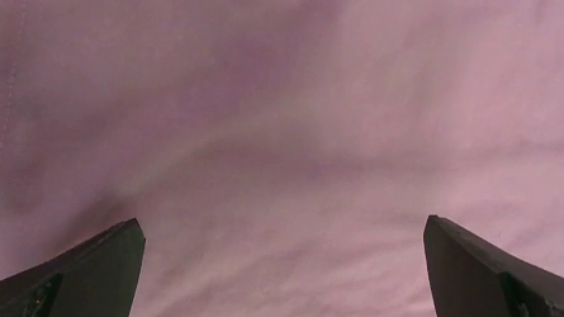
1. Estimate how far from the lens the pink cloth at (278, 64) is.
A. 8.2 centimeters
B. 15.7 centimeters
B.
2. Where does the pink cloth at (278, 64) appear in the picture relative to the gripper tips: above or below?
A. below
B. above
B.
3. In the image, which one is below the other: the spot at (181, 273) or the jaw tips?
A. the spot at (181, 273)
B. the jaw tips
A.
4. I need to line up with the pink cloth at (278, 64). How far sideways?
0.1 centimeters left.
